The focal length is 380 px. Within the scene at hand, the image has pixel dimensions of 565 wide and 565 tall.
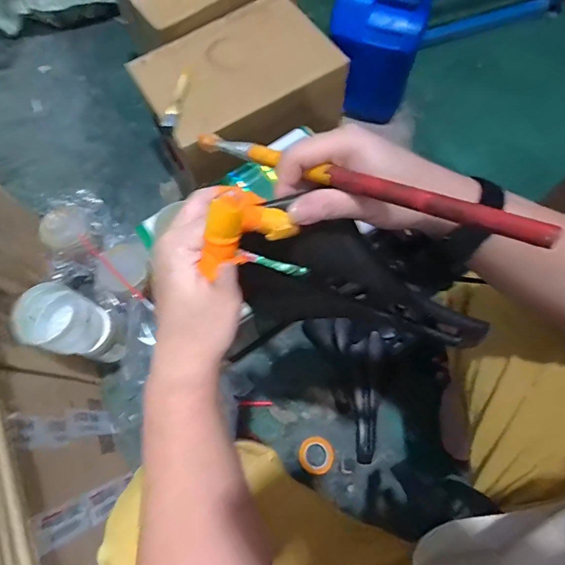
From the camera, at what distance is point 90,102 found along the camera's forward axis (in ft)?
3.21

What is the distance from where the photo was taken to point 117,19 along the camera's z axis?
1053 millimetres

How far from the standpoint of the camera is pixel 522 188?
1.95m

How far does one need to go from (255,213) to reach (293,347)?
564 millimetres

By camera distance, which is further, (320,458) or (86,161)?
(86,161)

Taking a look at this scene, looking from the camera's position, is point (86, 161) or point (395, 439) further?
point (86, 161)

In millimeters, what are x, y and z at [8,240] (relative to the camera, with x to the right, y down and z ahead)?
(-485, -75, 652)

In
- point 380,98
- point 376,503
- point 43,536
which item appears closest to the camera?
point 43,536

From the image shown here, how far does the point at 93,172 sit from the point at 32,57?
0.49 meters

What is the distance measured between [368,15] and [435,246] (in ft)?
2.24

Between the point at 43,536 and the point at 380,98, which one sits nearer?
the point at 43,536

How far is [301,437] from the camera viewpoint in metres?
0.74

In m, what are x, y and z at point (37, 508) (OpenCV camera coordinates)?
(-0.292, 0.268, 0.453)

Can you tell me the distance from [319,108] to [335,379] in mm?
536

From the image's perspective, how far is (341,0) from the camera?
28.50 inches

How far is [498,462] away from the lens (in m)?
0.43

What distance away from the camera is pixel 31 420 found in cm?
50.3

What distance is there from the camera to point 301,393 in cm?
76.1

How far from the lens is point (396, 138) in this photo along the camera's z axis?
1005 mm

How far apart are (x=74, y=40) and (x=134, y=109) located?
14.57 inches

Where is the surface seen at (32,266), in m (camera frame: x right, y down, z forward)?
(-0.473, -0.030, 0.703)

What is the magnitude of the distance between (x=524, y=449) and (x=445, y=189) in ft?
1.03

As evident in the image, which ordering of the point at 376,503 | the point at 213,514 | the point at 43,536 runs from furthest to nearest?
the point at 376,503 → the point at 43,536 → the point at 213,514
